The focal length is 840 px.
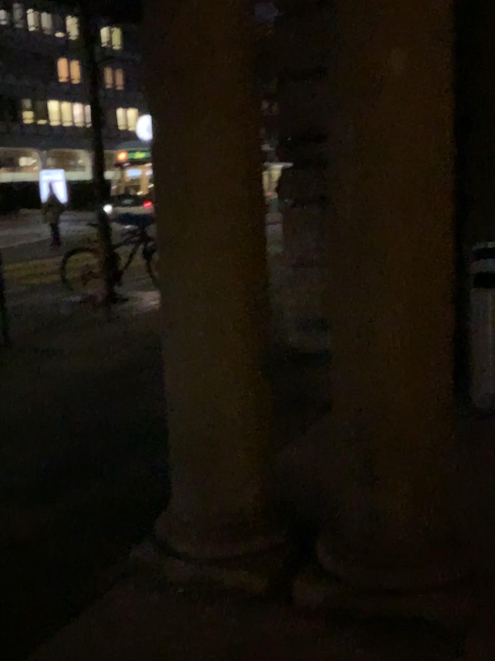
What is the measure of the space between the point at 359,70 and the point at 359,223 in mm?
478

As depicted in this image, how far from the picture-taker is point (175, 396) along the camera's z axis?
3112mm

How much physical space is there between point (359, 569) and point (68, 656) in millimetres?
1009

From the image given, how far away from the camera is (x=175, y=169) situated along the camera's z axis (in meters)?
2.94

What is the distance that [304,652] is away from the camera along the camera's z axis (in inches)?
104

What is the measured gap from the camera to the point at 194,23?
2.82 metres

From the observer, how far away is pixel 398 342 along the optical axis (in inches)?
106

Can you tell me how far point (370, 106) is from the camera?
2.62 metres

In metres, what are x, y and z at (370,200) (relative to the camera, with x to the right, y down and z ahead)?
(0.39, -0.41, 2.66)

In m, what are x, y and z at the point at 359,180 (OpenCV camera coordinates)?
(0.36, -0.48, 2.69)

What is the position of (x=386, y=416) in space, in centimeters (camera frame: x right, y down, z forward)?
(46, 28, 275)

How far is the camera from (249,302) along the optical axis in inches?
116

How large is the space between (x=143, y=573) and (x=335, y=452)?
1.40 m

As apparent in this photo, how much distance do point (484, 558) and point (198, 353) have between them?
1.33 meters

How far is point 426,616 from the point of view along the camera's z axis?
2721 mm

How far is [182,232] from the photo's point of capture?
2.98 meters
